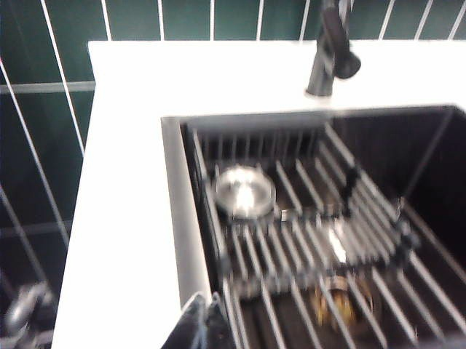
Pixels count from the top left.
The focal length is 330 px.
| the round shiny strainer at pixel 243,193 distance along gripper axis | 30.0cm |
| lateral gap to the round shiny strainer at pixel 243,193 | right by 1.2cm |
